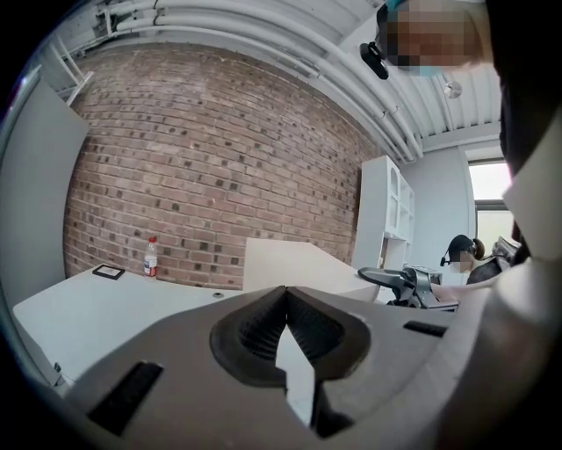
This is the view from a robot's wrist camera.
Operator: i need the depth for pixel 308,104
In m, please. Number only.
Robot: 0.919
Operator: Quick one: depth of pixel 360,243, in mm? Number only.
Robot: 1048
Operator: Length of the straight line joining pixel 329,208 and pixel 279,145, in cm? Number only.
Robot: 60.6
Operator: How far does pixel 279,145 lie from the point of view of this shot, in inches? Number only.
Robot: 32.2
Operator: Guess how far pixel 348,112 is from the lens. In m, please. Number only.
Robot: 1.172
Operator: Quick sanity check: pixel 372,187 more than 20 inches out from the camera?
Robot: yes
